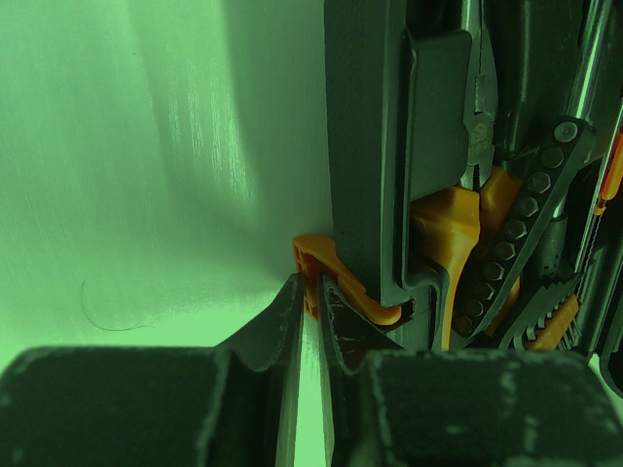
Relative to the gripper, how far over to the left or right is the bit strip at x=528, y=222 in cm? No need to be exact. Around 8 centimetres right.
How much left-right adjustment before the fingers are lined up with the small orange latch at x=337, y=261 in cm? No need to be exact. My estimate is 1 centimetre right.
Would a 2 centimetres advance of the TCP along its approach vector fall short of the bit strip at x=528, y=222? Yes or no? no
